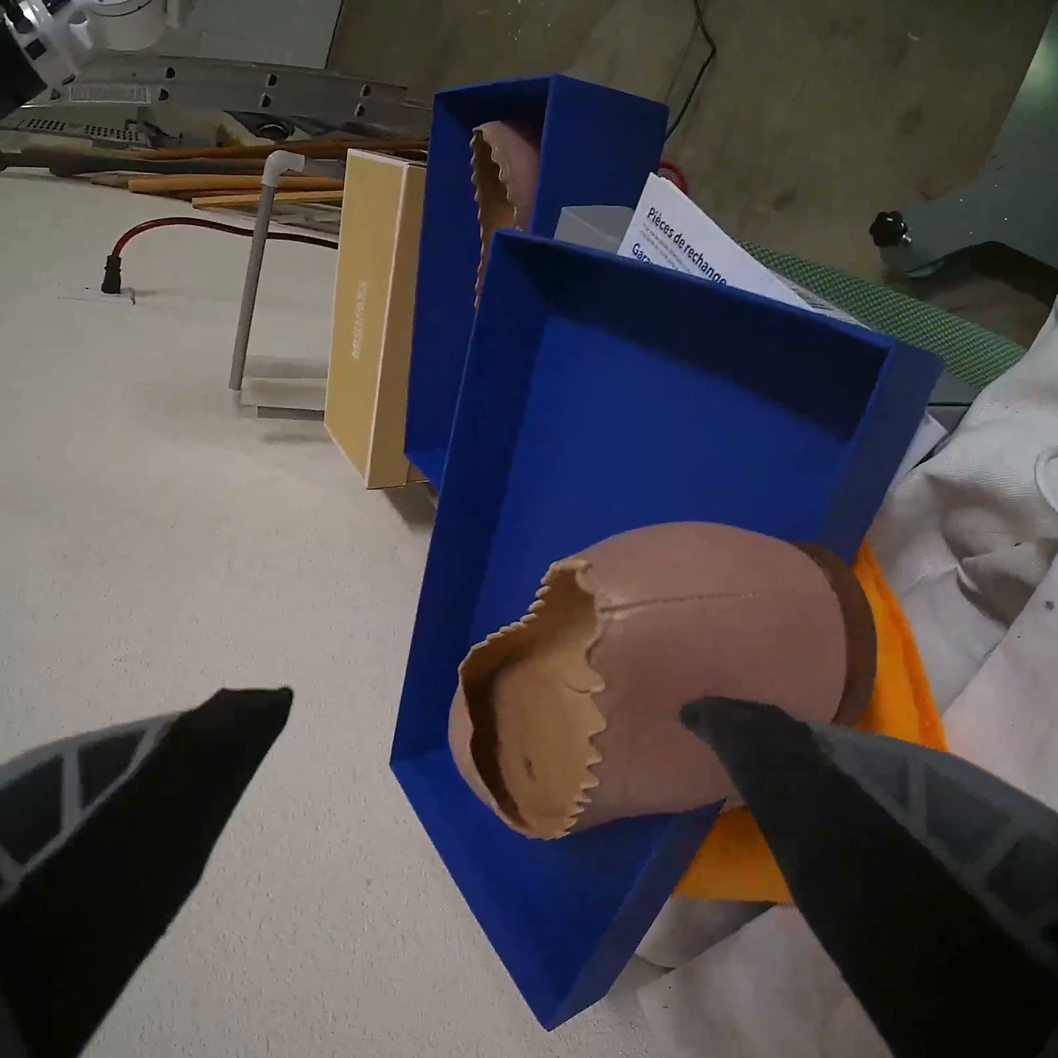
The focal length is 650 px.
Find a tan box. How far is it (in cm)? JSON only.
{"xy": [385, 187], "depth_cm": 51.0}
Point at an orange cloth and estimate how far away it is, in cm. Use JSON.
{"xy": [736, 866], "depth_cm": 21.9}
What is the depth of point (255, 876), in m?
0.35
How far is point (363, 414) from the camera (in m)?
0.59
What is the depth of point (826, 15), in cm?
112.5
